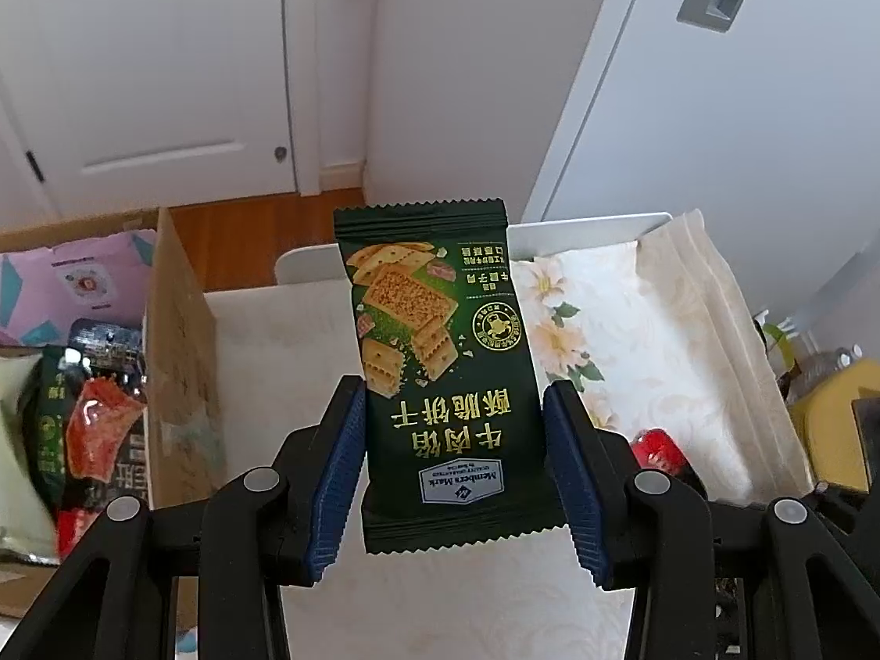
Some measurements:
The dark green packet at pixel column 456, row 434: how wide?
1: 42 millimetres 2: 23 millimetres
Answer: 1: 42 millimetres
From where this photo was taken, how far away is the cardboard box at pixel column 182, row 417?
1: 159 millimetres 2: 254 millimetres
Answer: 1: 159 millimetres
